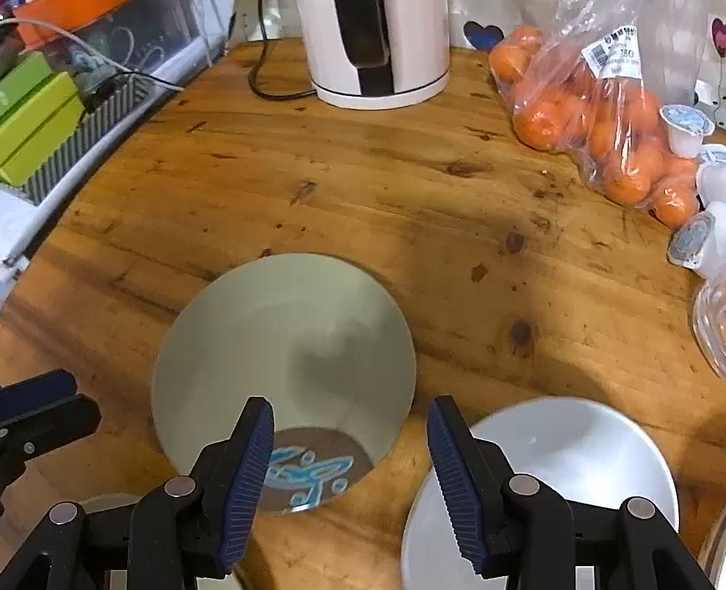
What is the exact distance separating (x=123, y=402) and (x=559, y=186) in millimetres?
347

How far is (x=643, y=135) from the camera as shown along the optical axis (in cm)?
24.1

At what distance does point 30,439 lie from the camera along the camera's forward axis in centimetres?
11.5

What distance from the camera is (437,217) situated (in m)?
0.274

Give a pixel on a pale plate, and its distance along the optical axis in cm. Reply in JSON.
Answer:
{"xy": [282, 356], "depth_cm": 22.3}

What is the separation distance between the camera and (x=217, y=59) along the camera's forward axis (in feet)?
1.600

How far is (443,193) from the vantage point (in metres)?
0.286

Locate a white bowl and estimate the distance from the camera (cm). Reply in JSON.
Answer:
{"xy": [579, 448], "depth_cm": 13.7}

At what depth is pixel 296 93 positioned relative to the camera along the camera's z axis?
0.379 meters

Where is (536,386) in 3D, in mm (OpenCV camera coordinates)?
(95, 49, 205)

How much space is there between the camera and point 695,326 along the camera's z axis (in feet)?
0.653

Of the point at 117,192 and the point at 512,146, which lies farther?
the point at 117,192

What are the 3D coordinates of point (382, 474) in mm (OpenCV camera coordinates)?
(10, 91, 192)

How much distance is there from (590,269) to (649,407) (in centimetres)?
9.7

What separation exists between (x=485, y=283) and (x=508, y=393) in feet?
0.233

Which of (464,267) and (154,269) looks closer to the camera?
(464,267)

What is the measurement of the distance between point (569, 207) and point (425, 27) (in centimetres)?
19.4

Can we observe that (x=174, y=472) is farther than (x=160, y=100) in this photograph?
No

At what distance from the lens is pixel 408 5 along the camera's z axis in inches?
10.58
